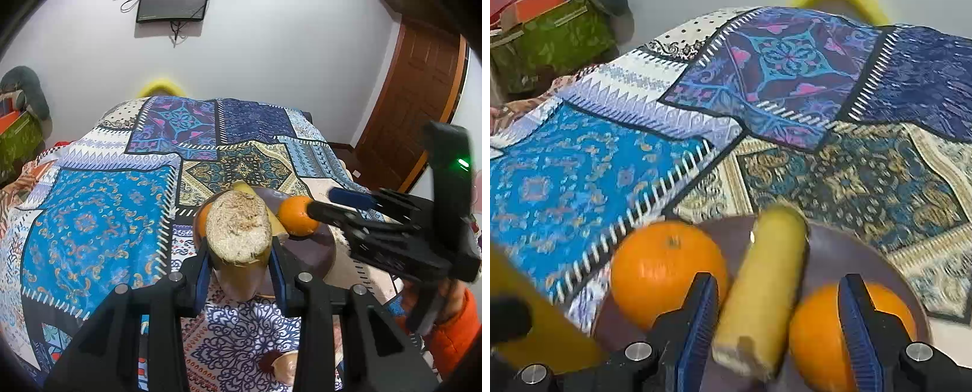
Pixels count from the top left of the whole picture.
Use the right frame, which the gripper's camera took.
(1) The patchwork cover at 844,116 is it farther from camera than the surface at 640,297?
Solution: yes
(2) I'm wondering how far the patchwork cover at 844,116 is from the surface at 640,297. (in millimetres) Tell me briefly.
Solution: The distance from the surface at 640,297 to the patchwork cover at 844,116 is 275 millimetres.
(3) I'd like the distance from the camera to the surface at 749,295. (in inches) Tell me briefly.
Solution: The camera sees the surface at 749,295 at a depth of 7.3 inches.
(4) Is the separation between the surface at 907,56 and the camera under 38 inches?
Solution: yes
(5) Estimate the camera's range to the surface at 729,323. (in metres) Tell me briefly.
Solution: The surface at 729,323 appears at a camera distance of 0.173 metres.
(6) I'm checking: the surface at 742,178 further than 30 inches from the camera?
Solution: no
